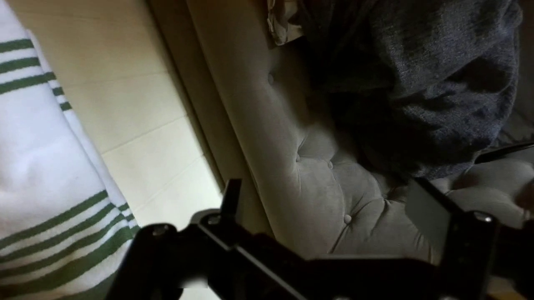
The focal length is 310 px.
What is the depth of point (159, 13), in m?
0.534
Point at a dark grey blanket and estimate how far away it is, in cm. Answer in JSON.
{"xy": [418, 56], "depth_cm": 47.4}
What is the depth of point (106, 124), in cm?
38.5
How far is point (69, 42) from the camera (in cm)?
36.6
